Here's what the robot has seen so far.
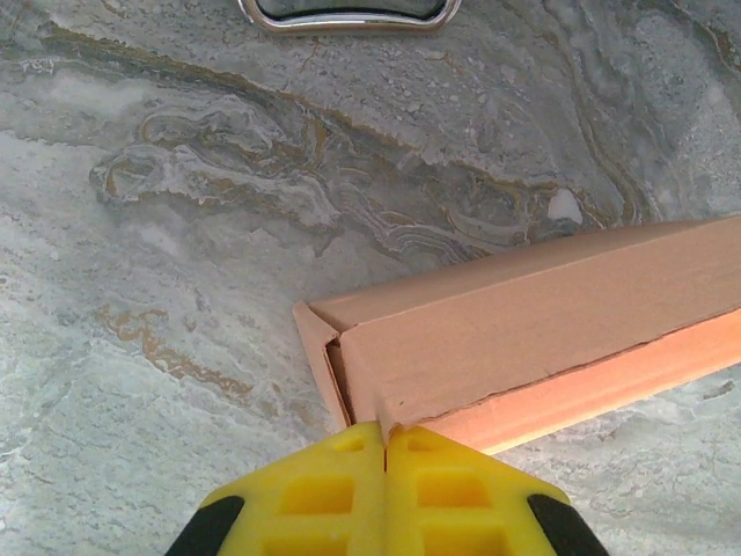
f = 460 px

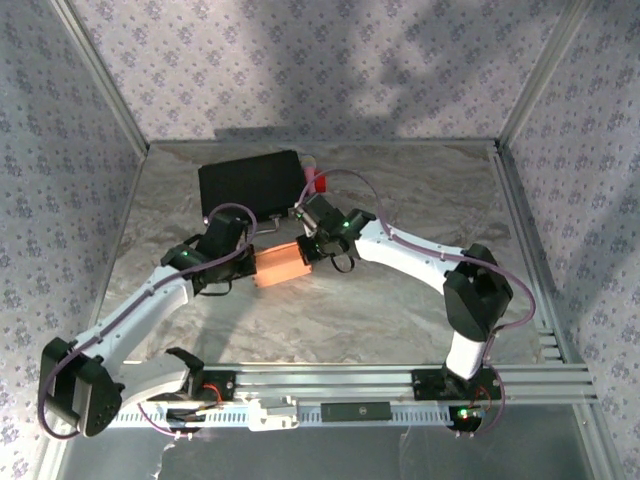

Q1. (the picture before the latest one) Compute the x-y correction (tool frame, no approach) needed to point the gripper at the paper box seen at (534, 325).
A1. Right: 3.9 centimetres and up: 1.1 centimetres

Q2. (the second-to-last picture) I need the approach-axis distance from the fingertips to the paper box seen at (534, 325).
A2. Approximately 3.1 centimetres

